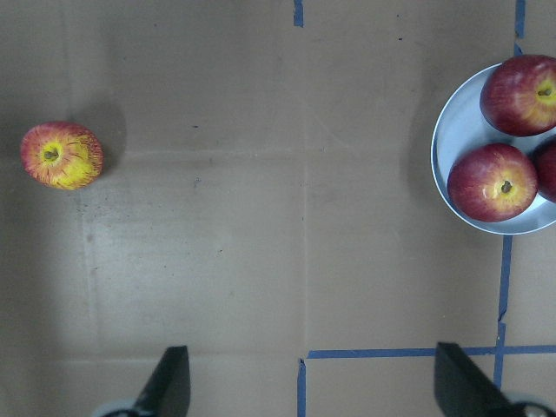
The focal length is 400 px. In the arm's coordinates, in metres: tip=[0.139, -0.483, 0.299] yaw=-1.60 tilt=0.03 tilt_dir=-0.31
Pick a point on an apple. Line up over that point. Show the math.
Apple: pixel (61, 152)
Going straight down, the gripper lands at: (290, 240)
Error right in the image ≈ -0.218 m
Error up in the image ≈ 0.100 m
Image right, in the arm's axes = (cos(yaw), sin(yaw)) = (cos(-1.60), sin(-1.60)) = (-0.029, -1.000)
Image up, in the arm's axes = (-sin(yaw), cos(yaw)) = (1.000, -0.029)
Move = error right * image right + error up * image up = -0.218 * (-0.029, -1.000) + 0.100 * (1.000, -0.029) = (0.106, 0.215) m
New position = tip + move = (0.139, -0.483) + (0.106, 0.215) = (0.245, -0.268) m
Length of the move = sqrt(0.106^2 + 0.215^2) = 0.240 m
Lined up before the move (within 0.02 m)? 0.240 >= 0.02, so no
